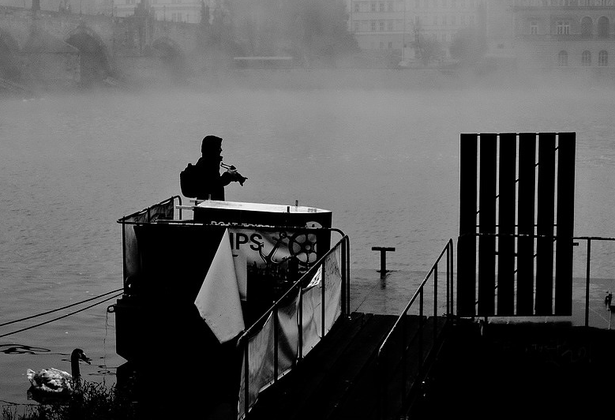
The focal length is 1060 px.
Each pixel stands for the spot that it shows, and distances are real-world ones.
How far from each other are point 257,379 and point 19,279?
7.83 metres

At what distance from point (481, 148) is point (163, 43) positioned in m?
65.2

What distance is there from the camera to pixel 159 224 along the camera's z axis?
8513mm

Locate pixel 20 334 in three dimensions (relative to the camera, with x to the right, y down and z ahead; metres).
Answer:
(-2.95, 1.28, 10.80)

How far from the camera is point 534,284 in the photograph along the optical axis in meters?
9.03

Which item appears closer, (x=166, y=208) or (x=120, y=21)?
(x=166, y=208)

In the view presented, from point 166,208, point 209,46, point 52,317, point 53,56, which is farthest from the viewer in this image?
point 209,46

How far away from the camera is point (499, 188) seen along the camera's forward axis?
8.20 m

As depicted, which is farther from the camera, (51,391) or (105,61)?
(105,61)

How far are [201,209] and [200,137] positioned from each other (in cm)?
2793

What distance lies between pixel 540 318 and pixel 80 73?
51971 mm

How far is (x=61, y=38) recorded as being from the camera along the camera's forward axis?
191 ft

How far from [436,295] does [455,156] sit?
2078cm

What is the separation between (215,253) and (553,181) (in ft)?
8.54

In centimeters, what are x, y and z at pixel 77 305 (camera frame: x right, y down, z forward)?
(-264, 110, 1206)

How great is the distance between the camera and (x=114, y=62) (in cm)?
6486

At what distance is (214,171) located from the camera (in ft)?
30.0

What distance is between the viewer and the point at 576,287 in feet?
30.7

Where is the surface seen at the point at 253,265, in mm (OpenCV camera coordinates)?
(-433, 441, 8395)

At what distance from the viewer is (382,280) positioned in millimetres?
10325

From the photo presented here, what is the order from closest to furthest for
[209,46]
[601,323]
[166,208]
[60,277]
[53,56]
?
[601,323] < [166,208] < [60,277] < [53,56] < [209,46]

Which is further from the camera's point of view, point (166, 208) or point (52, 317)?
point (52, 317)

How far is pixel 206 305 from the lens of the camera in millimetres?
7616
